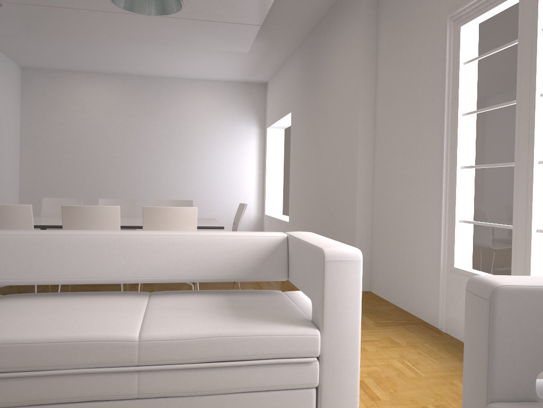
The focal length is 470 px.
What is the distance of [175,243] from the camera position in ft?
8.22

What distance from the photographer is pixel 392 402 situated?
2.46m

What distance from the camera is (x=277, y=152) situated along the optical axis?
34.8 feet

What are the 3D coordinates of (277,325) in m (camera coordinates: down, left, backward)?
(0.56, -0.02, -2.02)

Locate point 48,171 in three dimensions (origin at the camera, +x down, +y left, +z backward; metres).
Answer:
(-0.47, 4.70, -9.90)

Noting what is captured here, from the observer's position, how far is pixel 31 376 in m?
1.78

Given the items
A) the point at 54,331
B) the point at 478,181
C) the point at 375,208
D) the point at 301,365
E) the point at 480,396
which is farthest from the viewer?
the point at 375,208

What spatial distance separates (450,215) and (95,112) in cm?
843

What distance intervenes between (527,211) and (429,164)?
47.7 inches

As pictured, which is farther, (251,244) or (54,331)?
(251,244)

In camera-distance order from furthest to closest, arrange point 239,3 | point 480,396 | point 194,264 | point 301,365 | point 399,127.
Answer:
point 239,3
point 399,127
point 194,264
point 301,365
point 480,396

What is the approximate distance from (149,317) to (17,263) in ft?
2.61

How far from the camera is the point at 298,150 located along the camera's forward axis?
7.73 metres

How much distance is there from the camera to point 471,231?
11.5 ft

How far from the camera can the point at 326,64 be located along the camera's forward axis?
6.29m

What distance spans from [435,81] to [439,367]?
227 centimetres

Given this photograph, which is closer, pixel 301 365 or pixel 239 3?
pixel 301 365

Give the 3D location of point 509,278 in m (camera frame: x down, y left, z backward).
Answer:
(0.26, -0.75, -1.48)

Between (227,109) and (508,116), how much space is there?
26.4 ft

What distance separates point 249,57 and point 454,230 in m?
6.02

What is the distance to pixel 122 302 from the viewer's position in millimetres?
2319

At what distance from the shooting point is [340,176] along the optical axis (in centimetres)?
566

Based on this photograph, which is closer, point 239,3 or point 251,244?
point 251,244
